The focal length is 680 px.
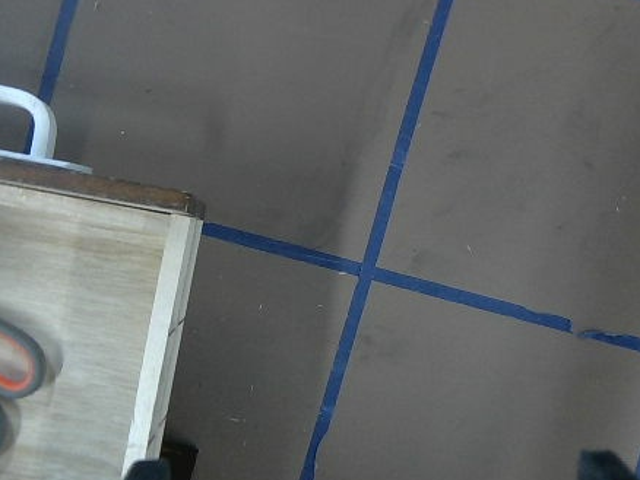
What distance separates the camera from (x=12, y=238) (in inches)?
13.97

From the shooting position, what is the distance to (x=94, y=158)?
18.21 inches

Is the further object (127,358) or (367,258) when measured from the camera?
(367,258)

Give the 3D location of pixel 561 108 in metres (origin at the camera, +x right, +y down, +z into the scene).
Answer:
(0.169, -0.092, 0.474)

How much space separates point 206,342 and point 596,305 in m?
0.281

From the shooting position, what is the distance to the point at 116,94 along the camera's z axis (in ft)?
1.503

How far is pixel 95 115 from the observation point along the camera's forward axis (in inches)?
18.08

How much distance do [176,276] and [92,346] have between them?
0.079 m

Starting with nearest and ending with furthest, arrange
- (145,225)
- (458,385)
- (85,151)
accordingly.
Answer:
(145,225) < (85,151) < (458,385)

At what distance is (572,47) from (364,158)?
16.4 centimetres

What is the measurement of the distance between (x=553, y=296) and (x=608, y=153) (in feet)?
0.357

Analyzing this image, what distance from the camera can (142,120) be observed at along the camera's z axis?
0.461 metres

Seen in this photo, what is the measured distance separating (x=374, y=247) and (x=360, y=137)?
7.7cm

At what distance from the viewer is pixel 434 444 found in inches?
19.59

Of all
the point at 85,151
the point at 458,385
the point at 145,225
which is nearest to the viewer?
the point at 145,225

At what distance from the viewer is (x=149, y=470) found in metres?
0.140

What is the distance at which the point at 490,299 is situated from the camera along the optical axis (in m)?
0.487

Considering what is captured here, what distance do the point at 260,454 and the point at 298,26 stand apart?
30.3 cm

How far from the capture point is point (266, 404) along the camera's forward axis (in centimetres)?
48.8

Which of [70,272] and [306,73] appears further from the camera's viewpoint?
[306,73]

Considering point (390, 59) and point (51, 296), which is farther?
point (390, 59)

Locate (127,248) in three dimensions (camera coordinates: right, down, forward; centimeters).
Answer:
(-10.1, 0.5, 35.6)

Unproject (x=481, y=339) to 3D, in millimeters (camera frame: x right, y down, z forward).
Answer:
(116, 71, 490)
